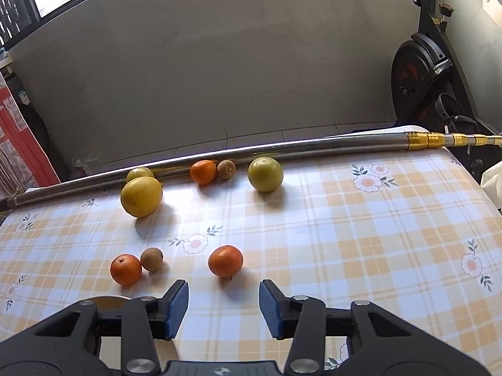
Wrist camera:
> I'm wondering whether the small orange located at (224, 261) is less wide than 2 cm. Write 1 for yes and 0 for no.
0
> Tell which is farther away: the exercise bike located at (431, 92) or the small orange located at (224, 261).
The exercise bike is further away.
